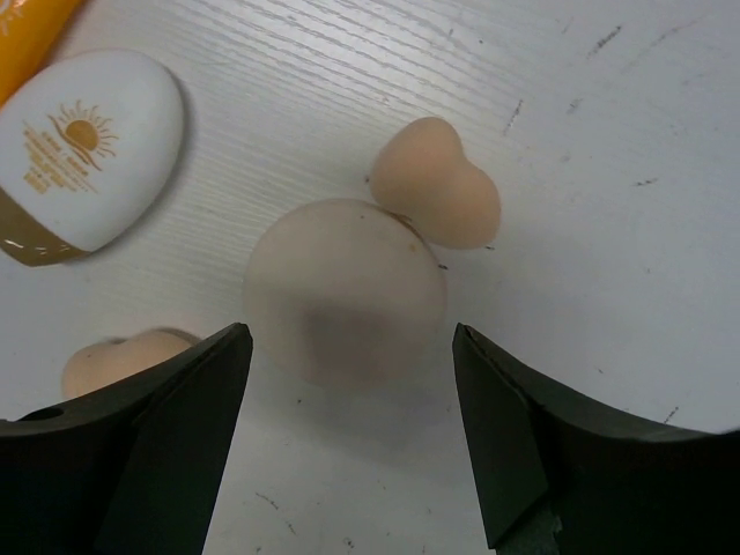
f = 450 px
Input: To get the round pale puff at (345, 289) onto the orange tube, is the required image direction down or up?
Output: Up
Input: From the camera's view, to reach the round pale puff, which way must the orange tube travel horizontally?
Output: Right
